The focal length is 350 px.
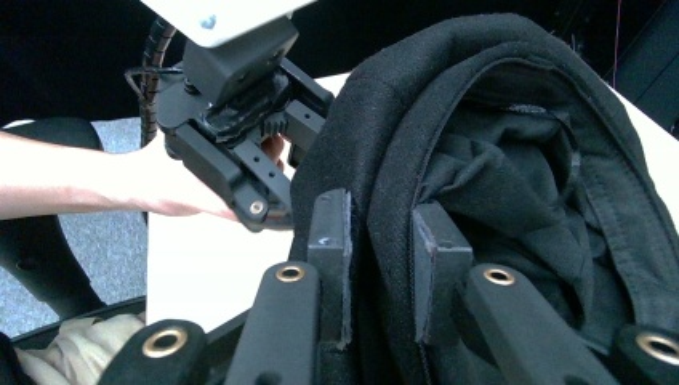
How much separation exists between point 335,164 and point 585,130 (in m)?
0.135

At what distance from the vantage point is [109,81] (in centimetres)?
101.7

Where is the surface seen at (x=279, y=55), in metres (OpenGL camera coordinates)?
(-0.030, 0.070, -0.178)

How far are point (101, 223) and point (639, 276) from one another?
4.228 feet

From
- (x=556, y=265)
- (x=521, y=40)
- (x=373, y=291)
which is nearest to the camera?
(x=373, y=291)

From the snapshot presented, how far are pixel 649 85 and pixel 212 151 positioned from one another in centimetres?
154.4

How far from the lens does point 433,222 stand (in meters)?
0.078

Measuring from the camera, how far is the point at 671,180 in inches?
15.00

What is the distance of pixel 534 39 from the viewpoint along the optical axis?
0.121 meters

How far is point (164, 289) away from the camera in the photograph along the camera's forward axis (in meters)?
0.301

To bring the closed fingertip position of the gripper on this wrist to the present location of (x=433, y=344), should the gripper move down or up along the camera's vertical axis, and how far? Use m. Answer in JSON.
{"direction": "down", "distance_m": 0.026}

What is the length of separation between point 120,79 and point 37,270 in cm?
78.9

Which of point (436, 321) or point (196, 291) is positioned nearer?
point (436, 321)

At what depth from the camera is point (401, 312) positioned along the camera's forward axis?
0.080 meters

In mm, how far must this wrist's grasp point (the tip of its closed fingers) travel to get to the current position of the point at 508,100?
78

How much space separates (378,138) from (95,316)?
1.583 ft

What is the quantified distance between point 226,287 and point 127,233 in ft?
3.131

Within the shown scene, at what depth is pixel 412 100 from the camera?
9.5 cm

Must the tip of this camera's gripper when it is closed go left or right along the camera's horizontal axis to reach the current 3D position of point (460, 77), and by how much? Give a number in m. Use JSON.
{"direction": "right", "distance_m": 0.024}

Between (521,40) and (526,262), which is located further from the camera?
(526,262)

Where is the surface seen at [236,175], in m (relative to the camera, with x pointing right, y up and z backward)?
(-0.048, 0.008, -0.163)

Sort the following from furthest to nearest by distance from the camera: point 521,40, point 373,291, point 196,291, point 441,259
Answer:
point 196,291 > point 521,40 > point 373,291 > point 441,259

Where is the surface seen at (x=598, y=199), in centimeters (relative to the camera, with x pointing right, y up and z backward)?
(12.7, -0.4, -16.9)

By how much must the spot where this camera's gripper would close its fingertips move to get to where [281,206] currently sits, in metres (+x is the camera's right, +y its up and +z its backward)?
(-0.036, 0.000, -0.050)

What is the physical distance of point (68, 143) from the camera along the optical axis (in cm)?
36.0

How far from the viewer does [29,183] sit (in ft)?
0.745

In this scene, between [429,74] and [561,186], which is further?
[561,186]
